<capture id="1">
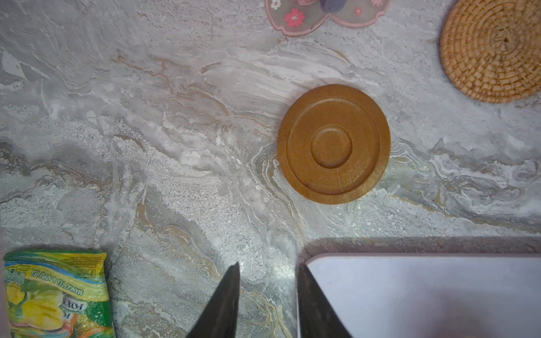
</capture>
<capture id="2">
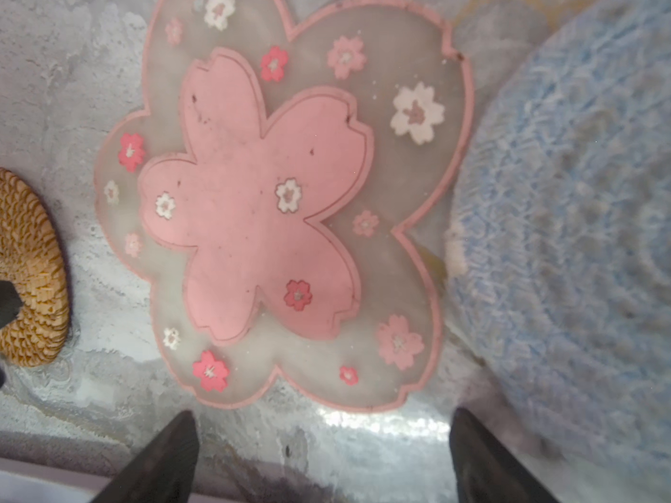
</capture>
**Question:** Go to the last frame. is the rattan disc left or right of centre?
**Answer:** Left

